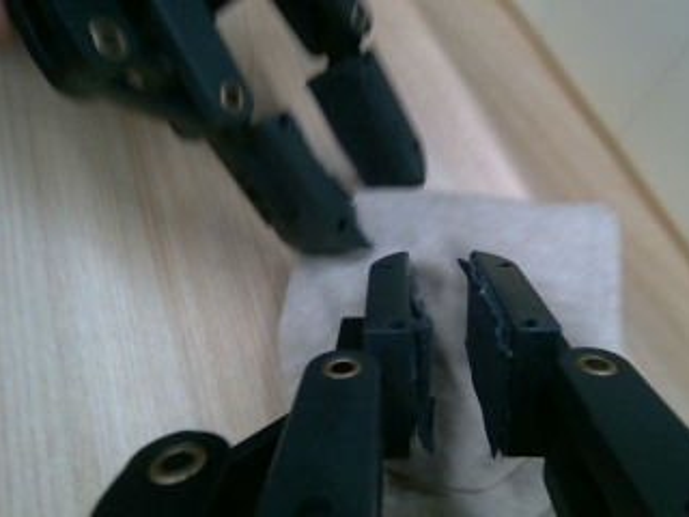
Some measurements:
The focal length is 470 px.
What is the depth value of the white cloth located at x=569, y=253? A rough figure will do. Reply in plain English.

The depth is 12 cm.

